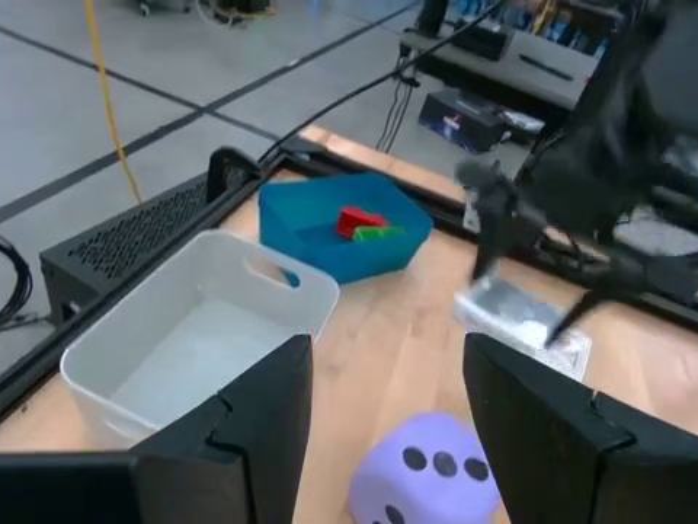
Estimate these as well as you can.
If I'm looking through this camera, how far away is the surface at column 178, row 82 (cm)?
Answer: About 296.3 cm.
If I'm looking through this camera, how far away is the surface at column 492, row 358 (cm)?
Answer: About 8.9 cm.
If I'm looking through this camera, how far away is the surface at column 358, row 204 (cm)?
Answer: About 62.8 cm.
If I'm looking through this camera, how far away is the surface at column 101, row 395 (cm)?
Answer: About 34.9 cm.
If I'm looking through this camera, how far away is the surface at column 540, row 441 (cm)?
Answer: About 7.2 cm.
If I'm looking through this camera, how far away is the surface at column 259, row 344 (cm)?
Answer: About 44.2 cm.
